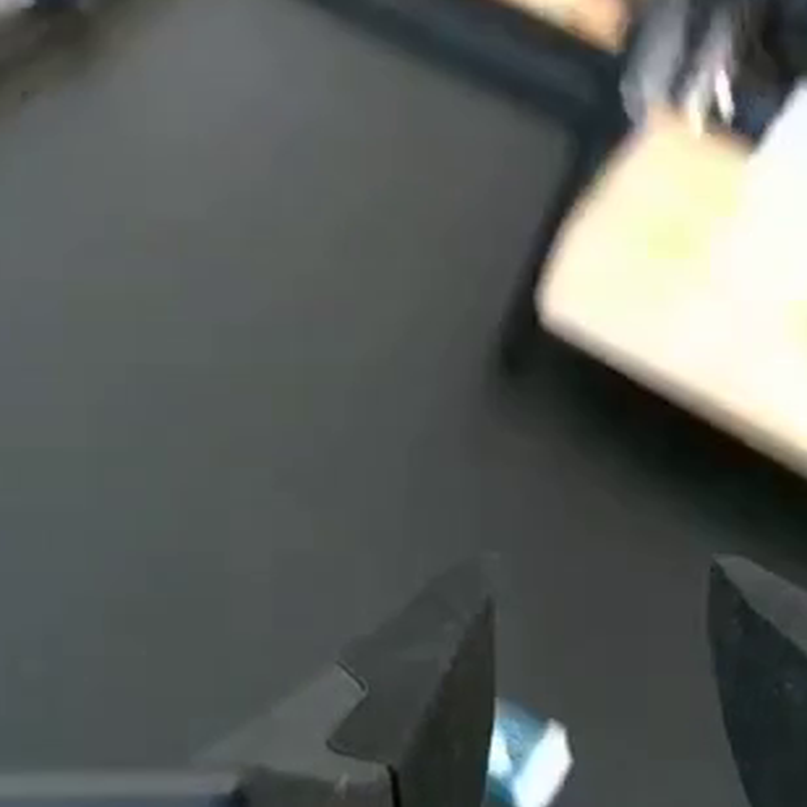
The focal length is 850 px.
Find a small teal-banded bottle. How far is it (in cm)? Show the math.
Position in the image: (531, 761)
Edge pixels: (505, 805), (541, 718)
Apparent size = sqrt((541 - 505)^2 + (805 - 718)^2) = 94 px
True size ≈ 3.0 cm
Distance = focal length * true size / apparent size = 850 * 3.0 / 94 = 27.1 cm
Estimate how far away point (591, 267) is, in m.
0.392
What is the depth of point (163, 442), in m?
0.329
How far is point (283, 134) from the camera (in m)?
0.447
